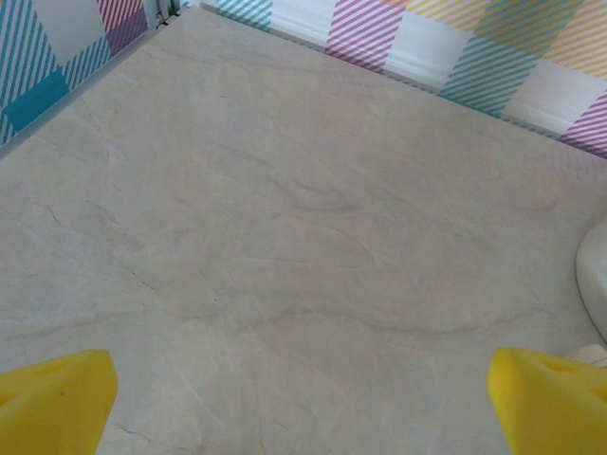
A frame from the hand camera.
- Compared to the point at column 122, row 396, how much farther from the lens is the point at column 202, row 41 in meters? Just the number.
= 0.234
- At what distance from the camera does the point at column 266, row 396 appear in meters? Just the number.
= 0.269
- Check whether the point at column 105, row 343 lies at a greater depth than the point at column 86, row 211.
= No.
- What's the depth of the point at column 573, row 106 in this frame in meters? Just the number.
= 0.474
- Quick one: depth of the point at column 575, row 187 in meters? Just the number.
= 0.445
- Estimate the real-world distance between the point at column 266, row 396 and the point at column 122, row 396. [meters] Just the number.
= 0.099
